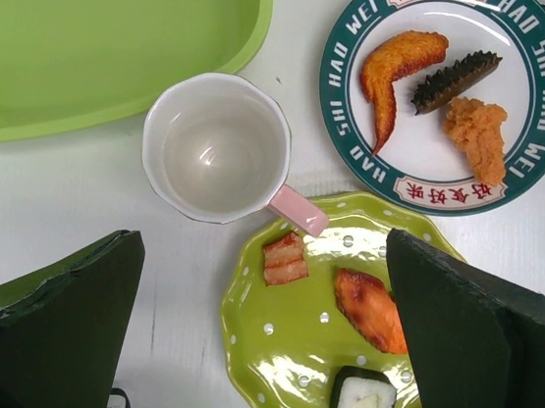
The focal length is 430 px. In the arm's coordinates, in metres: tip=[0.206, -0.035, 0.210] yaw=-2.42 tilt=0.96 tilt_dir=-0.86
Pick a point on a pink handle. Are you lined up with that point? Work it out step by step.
Pink handle: at (299, 210)
Going straight down, the gripper lands at: (260, 232)
Error right in the image ≈ 0.022 m
Error up in the image ≈ 0.014 m
Image right, in the arm's axes = (cos(yaw), sin(yaw)) = (cos(-2.42), sin(-2.42)) = (-0.751, -0.661)
Image up, in the arm's axes = (-sin(yaw), cos(yaw)) = (0.661, -0.751)
Move = error right × image right + error up × image up = 0.022 × (-0.751, -0.661) + 0.014 × (0.661, -0.751) = (-0.007, -0.025) m
New position = tip + move = (0.206, -0.035) + (-0.007, -0.025) = (0.199, -0.060) m
Length of the move = √((-0.007)² + (-0.025)²) = 0.026 m
Lined up (within 0.02 m)? 0.026 ≥ 0.02, so no
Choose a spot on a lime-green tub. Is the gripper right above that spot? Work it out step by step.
Lime-green tub: at (41, 26)
Going straight down, the gripper lands at: (260, 232)
Error right in the image ≈ -0.185 m
Error up in the image ≈ 0.171 m
Image right, in the arm's axes = (cos(yaw), sin(yaw)) = (cos(-2.42), sin(-2.42)) = (-0.751, -0.661)
Image up, in the arm's axes = (-sin(yaw), cos(yaw)) = (0.661, -0.751)
Move = error right × image right + error up × image up = -0.185 × (-0.751, -0.661) + 0.171 × (0.661, -0.751) = (0.252, -0.006) m
New position = tip + move = (0.206, -0.035) + (0.252, -0.006) = (0.458, -0.041) m
Length of the move = √(0.252² + (-0.006)²) = 0.252 m
Lined up (within 0.02 m)? 0.252 ≥ 0.02, so no
